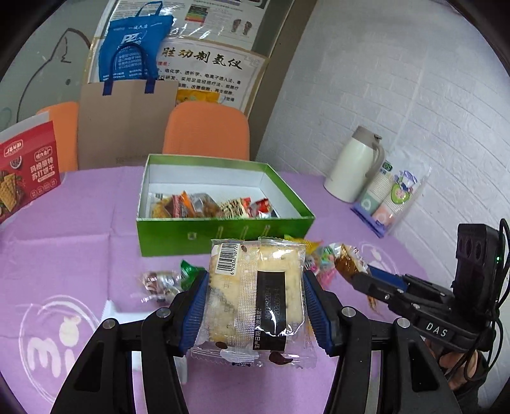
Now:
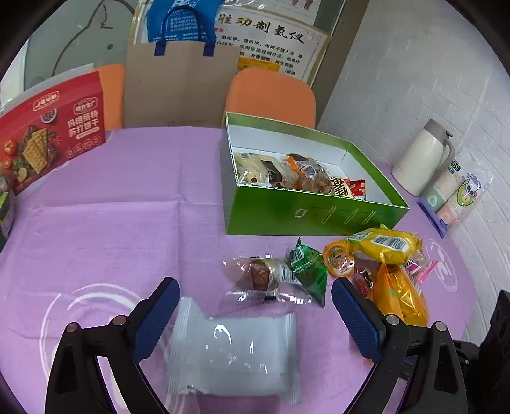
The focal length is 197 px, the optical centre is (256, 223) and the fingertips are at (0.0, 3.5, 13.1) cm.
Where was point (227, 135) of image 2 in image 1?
[142, 178]
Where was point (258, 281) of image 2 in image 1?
[149, 288]
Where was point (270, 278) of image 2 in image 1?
[159, 285]
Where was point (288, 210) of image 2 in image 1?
[181, 234]
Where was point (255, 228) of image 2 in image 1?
[161, 250]
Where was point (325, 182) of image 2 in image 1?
[214, 209]
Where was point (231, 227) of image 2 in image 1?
[143, 251]
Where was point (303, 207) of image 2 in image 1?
[193, 231]
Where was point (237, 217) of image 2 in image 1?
[145, 244]
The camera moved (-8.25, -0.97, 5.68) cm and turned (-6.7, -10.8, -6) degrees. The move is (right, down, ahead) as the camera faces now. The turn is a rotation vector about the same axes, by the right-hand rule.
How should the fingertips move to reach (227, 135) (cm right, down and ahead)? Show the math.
Match in image 1: (142, 178)
Lens distortion: too large to triangulate
Depth by eye ~ 23.1 cm
Right of the camera ~ -3.6 cm
Down from the camera ~ -11.2 cm
From the fingertips = (right, down, depth) - fingertips = (-3.6, -11.2, 23.1) - (0.0, 3.5, 13.1) = (-3.6, -14.7, 10.0) cm
Between the fingers? no
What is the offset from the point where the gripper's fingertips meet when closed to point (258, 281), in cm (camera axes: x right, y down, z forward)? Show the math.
Match in image 1: (149, 288)
Lens distortion: too large to triangulate
Depth by eye ~ 14.9 cm
Right of the camera = (x - centre x) * depth / focal length = (258 - 256) * 14.9 / 197 = 0.2 cm
Down from the camera = (y - centre y) * depth / focal length = (281 - 223) * 14.9 / 197 = 4.4 cm
From the fingertips = (right, down, depth) - fingertips = (0.2, 4.4, 14.9) - (0.0, 3.5, 13.1) = (0.2, 0.9, 1.8) cm
Between the fingers? no
